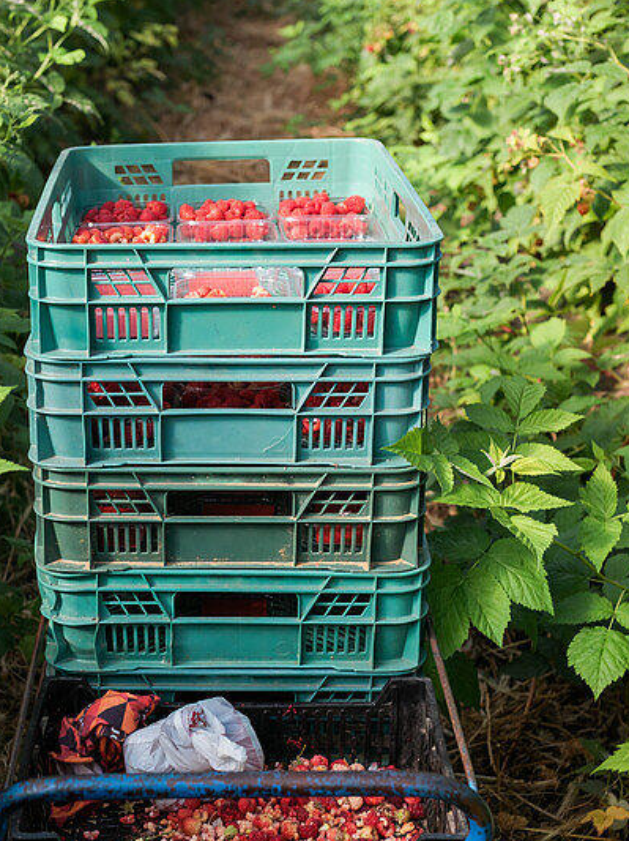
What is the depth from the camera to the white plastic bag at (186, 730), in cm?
233.4
